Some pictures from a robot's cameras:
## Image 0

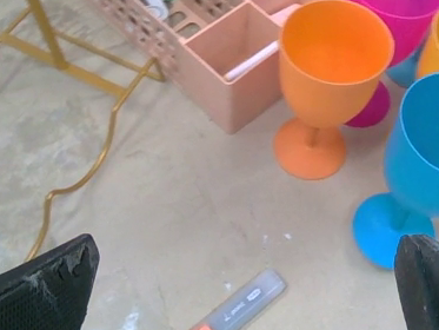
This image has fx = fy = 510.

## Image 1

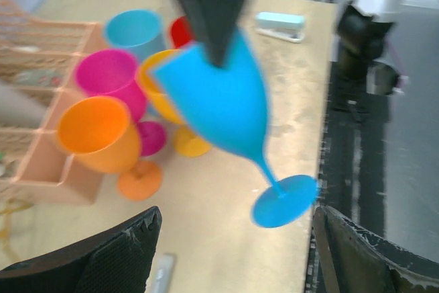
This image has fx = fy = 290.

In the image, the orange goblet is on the left.
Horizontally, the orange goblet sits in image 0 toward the right.
